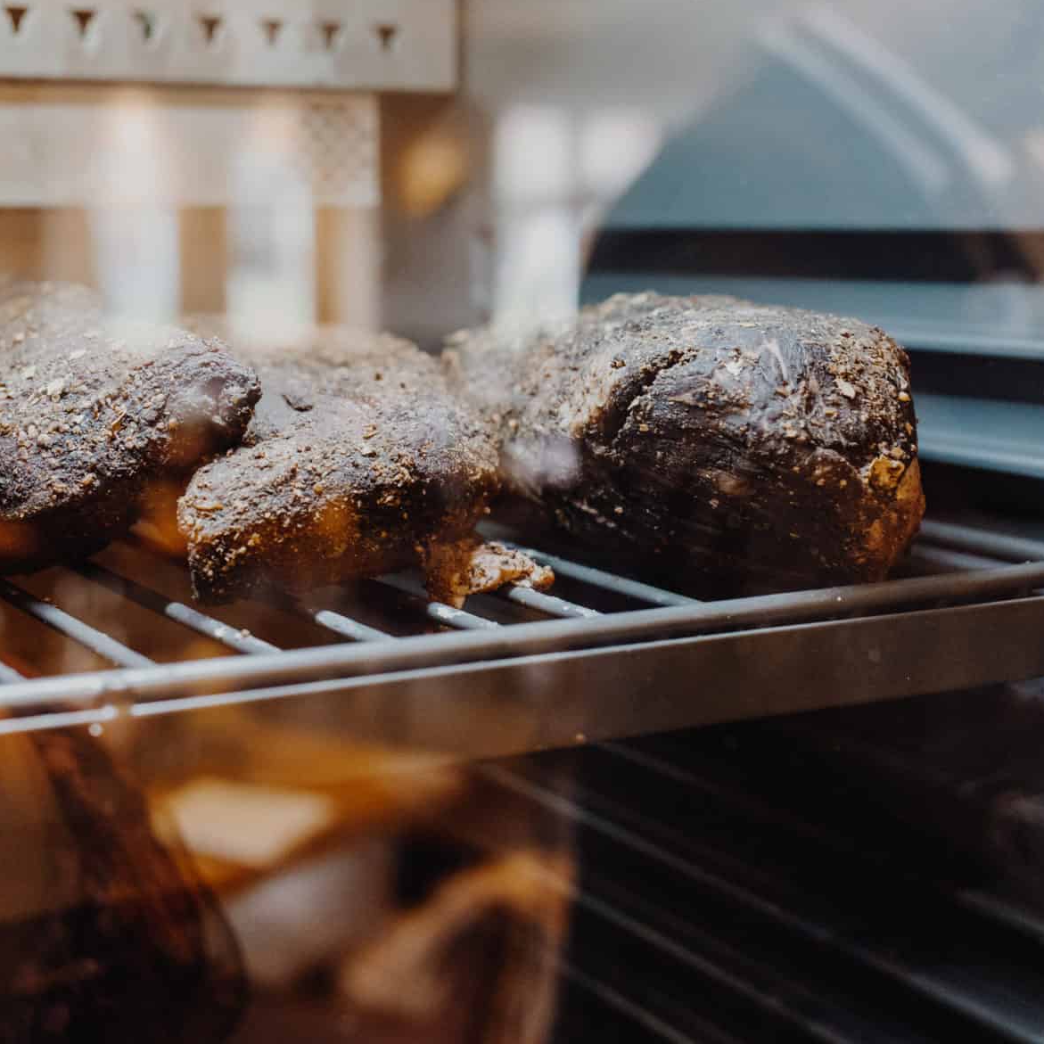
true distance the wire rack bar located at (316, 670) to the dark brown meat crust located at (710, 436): 184 millimeters
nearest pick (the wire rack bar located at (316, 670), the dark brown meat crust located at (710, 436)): The wire rack bar
